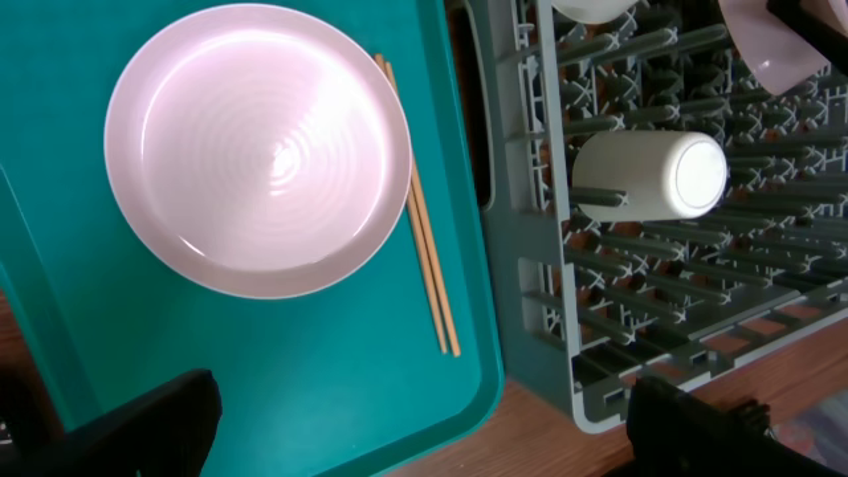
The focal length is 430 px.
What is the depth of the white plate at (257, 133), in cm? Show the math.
True size ≈ 18.6 cm
Edges: (105, 151), (410, 151)
Apparent size = 410 − 105 = 305 px
Depth = focal length × true size / apparent size = 430 × 18.6 / 305 = 26.2 cm
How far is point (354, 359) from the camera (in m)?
0.338
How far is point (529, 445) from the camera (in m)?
0.416
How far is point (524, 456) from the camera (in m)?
0.416
